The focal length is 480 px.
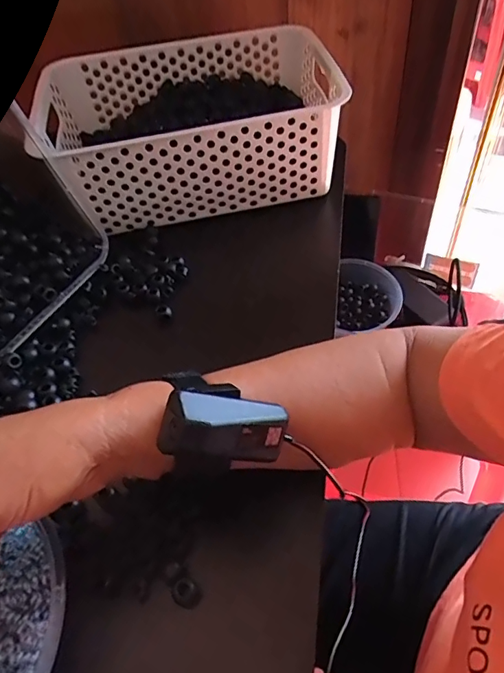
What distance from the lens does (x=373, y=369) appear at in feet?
1.03

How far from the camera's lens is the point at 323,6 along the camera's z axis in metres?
0.58

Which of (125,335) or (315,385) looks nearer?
(315,385)

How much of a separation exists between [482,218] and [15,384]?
6.457 ft

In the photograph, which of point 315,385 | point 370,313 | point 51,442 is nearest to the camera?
point 51,442

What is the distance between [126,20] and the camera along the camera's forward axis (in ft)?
1.90

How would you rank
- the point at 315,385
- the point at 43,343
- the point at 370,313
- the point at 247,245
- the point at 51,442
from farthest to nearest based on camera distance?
the point at 370,313 → the point at 247,245 → the point at 43,343 → the point at 315,385 → the point at 51,442

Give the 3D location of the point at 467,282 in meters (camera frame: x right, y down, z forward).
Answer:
(0.364, -0.091, 0.789)

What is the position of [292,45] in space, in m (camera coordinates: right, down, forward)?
(0.048, -0.342, 0.556)

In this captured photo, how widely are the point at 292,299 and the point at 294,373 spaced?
0.31 metres

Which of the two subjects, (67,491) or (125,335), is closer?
(67,491)

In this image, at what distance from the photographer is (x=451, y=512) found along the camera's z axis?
1.590 feet

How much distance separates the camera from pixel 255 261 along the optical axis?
582 millimetres

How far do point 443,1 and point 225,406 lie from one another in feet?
1.98

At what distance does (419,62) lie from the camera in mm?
649

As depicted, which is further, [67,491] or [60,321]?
[60,321]

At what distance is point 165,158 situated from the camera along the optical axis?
453 millimetres

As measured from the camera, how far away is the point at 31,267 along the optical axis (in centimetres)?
45.3

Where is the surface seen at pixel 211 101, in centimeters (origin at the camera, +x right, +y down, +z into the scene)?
(-4.5, -26.9, 54.8)

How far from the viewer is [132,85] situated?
0.57 metres

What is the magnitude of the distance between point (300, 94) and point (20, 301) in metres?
0.40

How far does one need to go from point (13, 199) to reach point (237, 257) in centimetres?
23.7

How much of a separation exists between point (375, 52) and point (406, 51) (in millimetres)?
53
